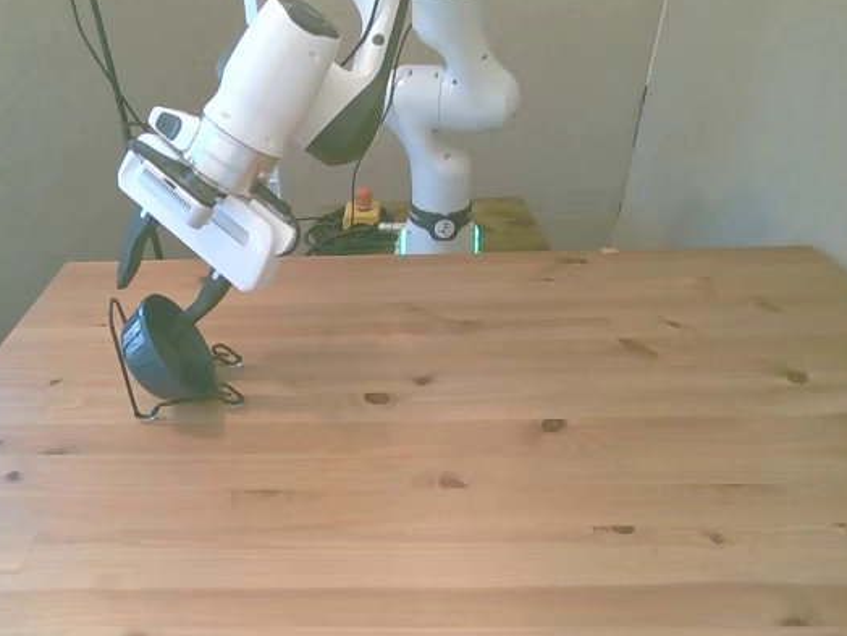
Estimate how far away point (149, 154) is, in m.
0.65
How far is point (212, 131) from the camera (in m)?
0.58
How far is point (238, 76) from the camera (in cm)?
56.7
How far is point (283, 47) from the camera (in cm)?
55.2
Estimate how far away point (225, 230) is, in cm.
62.2
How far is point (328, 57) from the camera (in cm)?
57.7
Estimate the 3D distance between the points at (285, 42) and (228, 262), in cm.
21.1
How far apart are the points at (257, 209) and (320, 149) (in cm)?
11.9
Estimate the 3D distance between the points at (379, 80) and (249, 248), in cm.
24.4
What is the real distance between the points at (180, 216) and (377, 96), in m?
0.25
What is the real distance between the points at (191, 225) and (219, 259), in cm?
4.6
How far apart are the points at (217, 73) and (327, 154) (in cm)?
13.9
